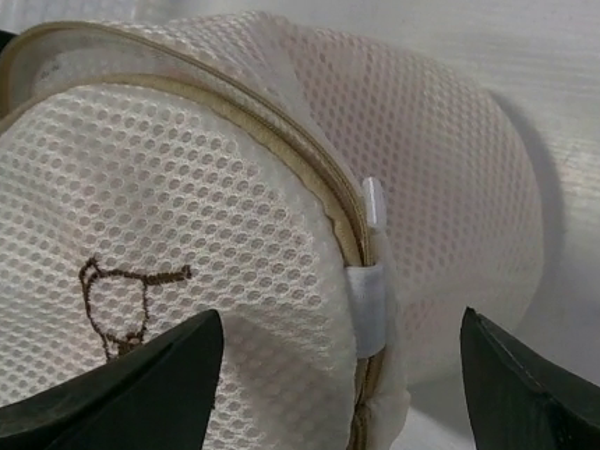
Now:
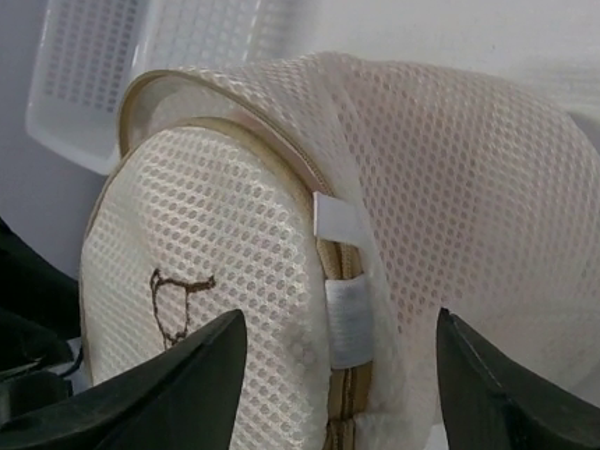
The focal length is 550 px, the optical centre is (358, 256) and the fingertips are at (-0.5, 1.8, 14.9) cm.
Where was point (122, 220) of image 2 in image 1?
[14, 198]
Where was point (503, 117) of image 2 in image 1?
[434, 96]
